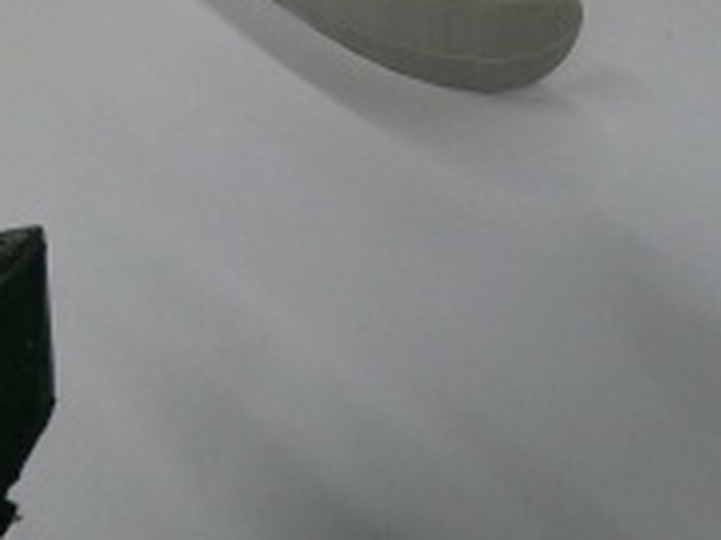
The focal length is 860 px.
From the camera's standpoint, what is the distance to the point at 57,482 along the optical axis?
140mm

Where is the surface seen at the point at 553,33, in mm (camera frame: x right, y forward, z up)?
(35, 156, 43)

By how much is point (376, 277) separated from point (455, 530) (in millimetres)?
45

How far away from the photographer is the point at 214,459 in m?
0.141

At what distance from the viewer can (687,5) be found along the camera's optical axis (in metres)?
0.184

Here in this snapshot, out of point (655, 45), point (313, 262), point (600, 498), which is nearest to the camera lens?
point (600, 498)

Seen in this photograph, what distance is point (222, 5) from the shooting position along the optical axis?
0.619 feet

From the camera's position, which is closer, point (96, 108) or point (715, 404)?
point (715, 404)

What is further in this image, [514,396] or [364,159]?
[364,159]

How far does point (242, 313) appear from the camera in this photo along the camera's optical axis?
15.3cm

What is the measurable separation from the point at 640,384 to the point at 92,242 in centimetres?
10.1

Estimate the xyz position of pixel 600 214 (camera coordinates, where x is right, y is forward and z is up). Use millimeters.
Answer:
(44, 160, 10)

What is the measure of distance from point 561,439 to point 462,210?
4.5cm

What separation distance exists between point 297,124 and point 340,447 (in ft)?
0.218

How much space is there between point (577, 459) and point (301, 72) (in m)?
0.094

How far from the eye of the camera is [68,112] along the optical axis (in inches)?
6.91

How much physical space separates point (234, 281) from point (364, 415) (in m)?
0.034

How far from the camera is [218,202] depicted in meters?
0.164

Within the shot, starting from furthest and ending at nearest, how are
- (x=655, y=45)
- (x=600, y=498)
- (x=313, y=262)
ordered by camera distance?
(x=655, y=45), (x=313, y=262), (x=600, y=498)

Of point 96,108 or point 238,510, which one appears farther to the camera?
point 96,108

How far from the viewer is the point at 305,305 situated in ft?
0.503

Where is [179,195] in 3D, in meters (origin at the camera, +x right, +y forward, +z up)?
(-0.035, 0.165, 0.015)

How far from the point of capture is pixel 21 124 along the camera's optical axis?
6.87 inches
